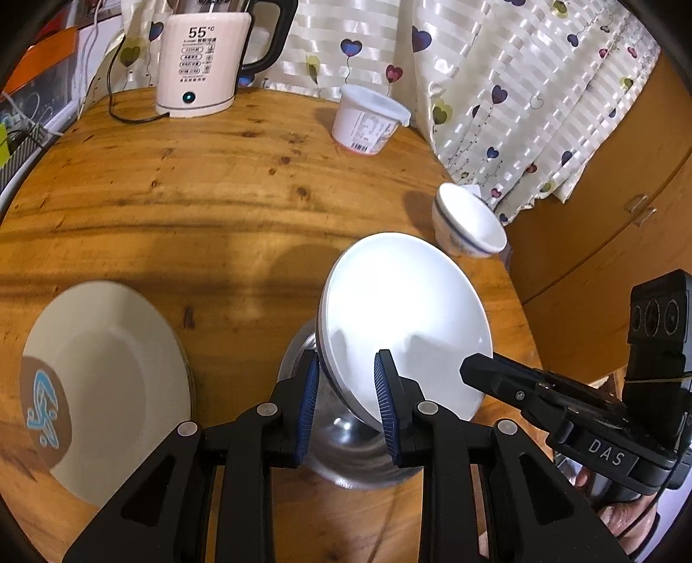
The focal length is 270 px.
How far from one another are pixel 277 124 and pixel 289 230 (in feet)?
0.769

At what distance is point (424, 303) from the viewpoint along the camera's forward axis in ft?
0.547

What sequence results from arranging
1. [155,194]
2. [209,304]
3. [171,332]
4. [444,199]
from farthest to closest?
1. [444,199]
2. [155,194]
3. [209,304]
4. [171,332]

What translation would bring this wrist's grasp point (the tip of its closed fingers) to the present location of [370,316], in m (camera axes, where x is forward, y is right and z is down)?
(0.017, 0.015, -0.020)

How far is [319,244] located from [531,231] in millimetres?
970

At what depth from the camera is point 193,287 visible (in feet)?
0.626

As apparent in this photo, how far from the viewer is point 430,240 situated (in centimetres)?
33.2

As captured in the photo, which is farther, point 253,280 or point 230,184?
point 230,184

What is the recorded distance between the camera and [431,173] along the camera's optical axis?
453 millimetres

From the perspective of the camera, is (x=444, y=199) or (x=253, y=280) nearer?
(x=253, y=280)

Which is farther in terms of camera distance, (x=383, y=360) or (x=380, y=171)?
(x=380, y=171)

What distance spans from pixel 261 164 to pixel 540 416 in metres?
0.353

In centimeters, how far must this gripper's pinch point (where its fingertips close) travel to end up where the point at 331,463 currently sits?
7.3

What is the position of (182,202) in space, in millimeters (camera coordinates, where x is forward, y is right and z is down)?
(223, -163, -88)

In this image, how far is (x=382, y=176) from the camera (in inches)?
14.70

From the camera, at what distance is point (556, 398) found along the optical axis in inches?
3.38

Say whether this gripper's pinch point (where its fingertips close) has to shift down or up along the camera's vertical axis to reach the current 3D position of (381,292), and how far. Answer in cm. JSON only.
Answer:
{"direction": "up", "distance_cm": 3.4}

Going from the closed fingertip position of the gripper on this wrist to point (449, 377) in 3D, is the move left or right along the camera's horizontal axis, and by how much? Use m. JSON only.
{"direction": "right", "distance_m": 0.064}

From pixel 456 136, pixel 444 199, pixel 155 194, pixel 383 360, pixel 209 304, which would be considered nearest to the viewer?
pixel 383 360

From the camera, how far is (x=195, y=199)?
9.10 inches

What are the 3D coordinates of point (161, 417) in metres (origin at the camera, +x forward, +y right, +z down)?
(0.116, -0.107, 0.075)

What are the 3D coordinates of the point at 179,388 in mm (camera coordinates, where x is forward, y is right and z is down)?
(126, -96, 57)

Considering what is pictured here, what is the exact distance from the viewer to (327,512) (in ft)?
0.467

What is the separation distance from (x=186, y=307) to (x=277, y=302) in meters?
0.075

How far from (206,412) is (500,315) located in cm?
35.5

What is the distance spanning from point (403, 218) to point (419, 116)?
370 millimetres

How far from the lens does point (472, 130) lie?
651mm
